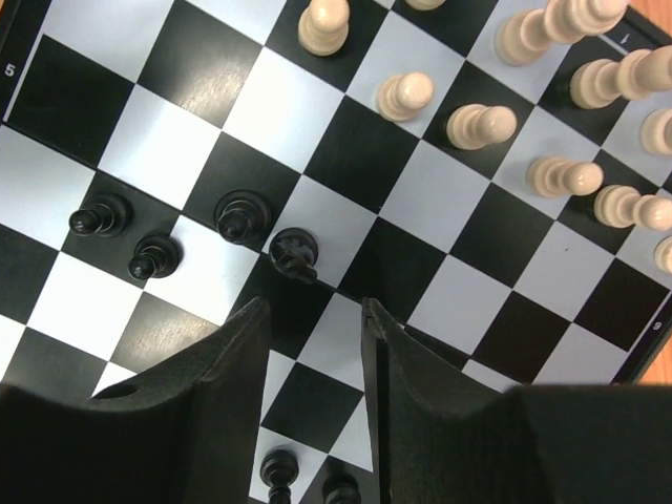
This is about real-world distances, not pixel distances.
how far point [90, 391] from point [543, 344]
Answer: ~180 millimetres
how far point [351, 466] from point [413, 311]
Answer: ~72 millimetres
how far point [121, 357] from point [504, 292]
Answer: ~149 millimetres
distance from camera to point [504, 292]?
Answer: Depth: 179 millimetres.
